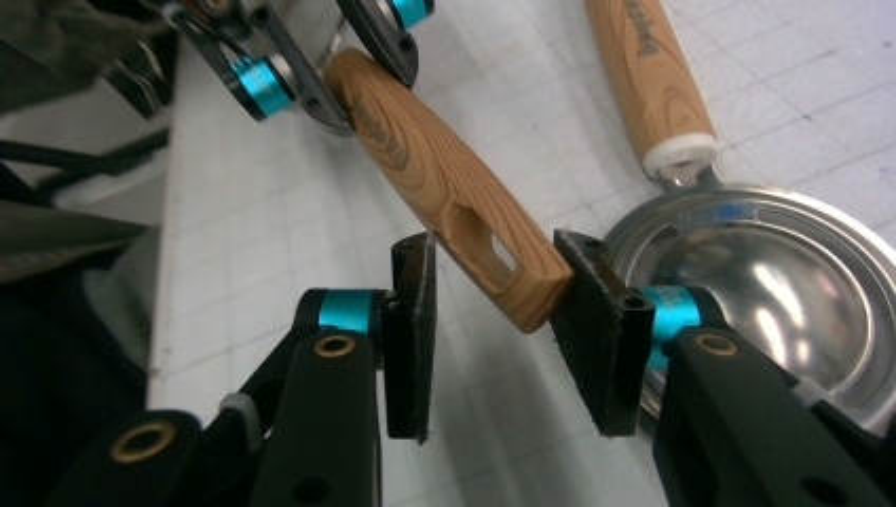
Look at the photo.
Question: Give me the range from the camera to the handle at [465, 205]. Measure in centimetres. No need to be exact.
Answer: It's 9 centimetres away.

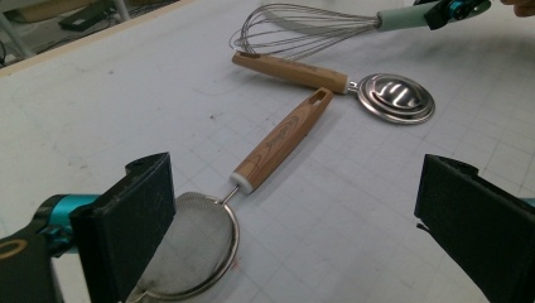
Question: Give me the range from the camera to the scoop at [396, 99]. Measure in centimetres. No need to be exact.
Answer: It's 26 centimetres away.

